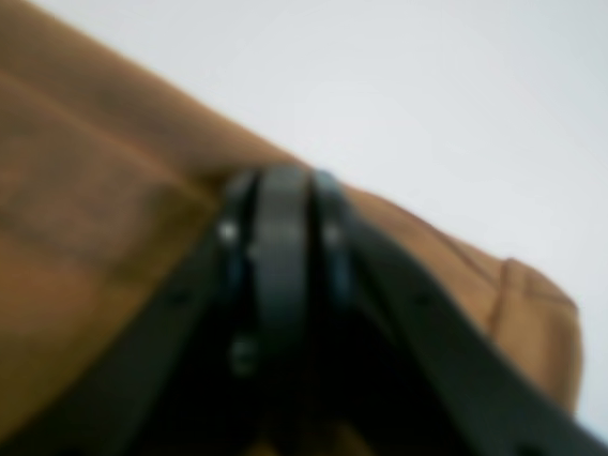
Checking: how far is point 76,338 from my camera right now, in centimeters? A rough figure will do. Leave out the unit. 11
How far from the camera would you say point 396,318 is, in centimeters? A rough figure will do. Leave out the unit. 8
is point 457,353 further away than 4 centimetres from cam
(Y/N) Y
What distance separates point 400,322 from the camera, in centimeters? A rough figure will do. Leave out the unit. 8
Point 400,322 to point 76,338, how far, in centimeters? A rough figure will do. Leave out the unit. 6
